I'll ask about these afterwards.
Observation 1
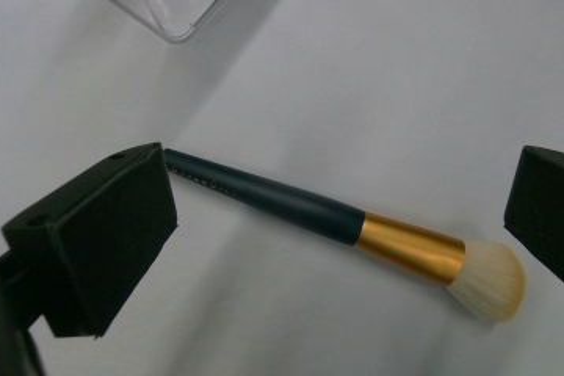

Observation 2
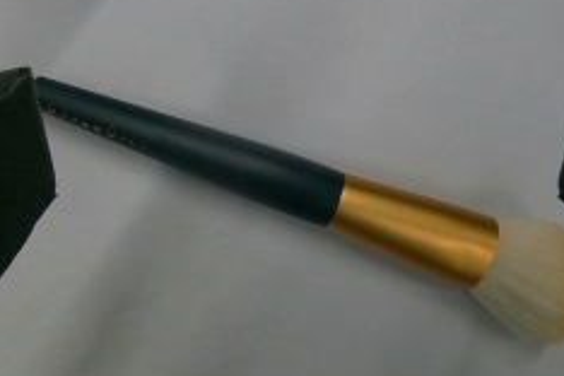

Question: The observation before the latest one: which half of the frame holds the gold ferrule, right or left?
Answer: right

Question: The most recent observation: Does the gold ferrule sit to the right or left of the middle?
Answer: right

